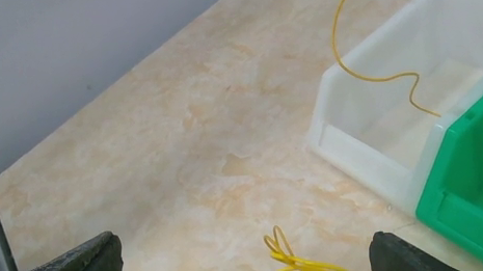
Question: Is the claw currently positioned right of the white plastic bin near <468, 27>? (yes/no)
Answer: no

Question: Moving 61 centimeters along the pointing direction, do the gripper's fingertips overshoot the white plastic bin near <468, 27>? (yes/no)
Answer: yes

